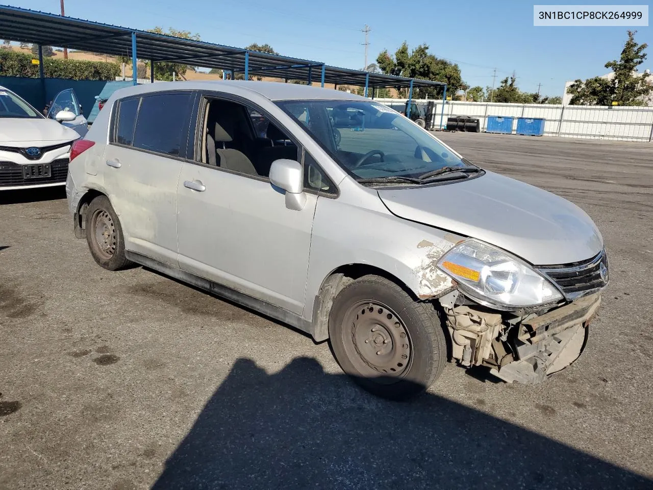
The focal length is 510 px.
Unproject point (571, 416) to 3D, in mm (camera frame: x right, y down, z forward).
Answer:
(1461, 1022, 3037)

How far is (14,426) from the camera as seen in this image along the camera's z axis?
274 centimetres

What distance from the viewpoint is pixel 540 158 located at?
20.5 metres

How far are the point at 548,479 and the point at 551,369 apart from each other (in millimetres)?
718

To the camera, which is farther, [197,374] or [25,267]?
[25,267]

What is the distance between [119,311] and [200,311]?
0.66 meters

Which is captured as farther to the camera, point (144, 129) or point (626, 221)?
point (626, 221)

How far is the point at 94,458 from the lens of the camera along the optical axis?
2527mm

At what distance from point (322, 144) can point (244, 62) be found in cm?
2465

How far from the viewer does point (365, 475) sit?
8.16 feet

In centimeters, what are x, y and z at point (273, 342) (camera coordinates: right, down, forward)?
(-40, 73, 382)

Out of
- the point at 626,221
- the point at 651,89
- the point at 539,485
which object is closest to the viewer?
the point at 539,485

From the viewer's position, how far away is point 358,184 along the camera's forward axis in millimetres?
3139

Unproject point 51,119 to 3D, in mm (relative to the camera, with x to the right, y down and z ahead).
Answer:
(-4866, -2227, 9008)

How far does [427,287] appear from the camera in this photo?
107 inches

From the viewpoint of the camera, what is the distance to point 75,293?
4566 millimetres

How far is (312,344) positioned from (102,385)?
146cm

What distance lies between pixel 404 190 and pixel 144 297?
266cm

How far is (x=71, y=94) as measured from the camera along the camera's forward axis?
1062 centimetres

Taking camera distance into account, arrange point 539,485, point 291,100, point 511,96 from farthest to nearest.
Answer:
point 511,96
point 291,100
point 539,485

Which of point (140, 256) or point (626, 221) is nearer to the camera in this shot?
point (140, 256)

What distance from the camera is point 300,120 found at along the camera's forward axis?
11.4 feet

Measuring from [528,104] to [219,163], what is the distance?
50207 mm
